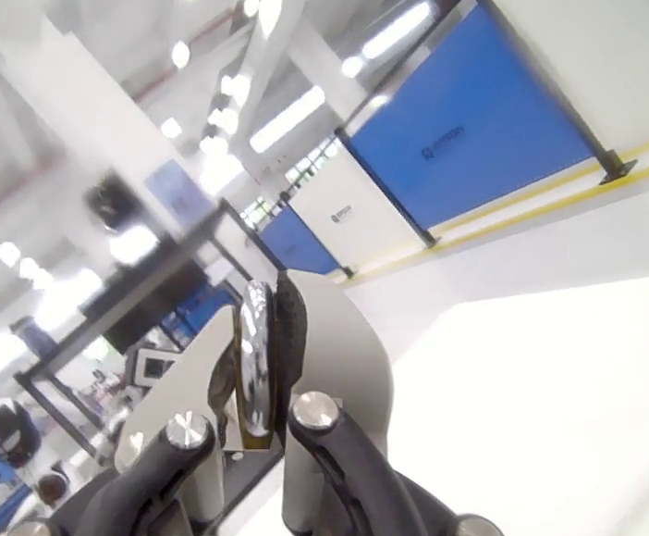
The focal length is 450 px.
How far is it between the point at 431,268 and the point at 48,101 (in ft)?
9.675

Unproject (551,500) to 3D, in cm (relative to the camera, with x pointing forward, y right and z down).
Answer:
(34.2, 17.5, 17.8)

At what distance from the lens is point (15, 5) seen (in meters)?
2.525

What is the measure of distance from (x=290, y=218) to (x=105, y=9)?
2.338 m

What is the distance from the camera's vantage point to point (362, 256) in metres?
4.320

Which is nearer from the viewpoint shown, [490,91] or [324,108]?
[490,91]

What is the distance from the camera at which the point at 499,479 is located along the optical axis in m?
0.395

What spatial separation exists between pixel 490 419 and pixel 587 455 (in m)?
0.122

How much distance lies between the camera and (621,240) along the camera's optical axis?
1.820m

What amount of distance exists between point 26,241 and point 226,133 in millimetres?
2838

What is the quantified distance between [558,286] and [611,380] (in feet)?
5.319

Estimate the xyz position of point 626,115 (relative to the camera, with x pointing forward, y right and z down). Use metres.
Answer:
(2.186, 1.353, -0.683)

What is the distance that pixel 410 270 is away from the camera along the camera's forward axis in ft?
12.006

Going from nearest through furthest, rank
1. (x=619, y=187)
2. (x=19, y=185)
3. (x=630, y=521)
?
(x=630, y=521) < (x=619, y=187) < (x=19, y=185)

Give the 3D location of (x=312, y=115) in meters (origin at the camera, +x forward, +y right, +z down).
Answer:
(6.133, -0.168, -2.016)

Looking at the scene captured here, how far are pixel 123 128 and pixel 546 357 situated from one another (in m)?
3.461

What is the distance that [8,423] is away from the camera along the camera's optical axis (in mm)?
1580

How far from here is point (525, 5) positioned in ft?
7.036

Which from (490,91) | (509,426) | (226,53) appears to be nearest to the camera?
(509,426)

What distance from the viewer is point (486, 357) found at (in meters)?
0.583

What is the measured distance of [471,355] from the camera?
0.616 m

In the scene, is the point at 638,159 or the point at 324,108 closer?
the point at 638,159

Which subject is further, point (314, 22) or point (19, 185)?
point (314, 22)
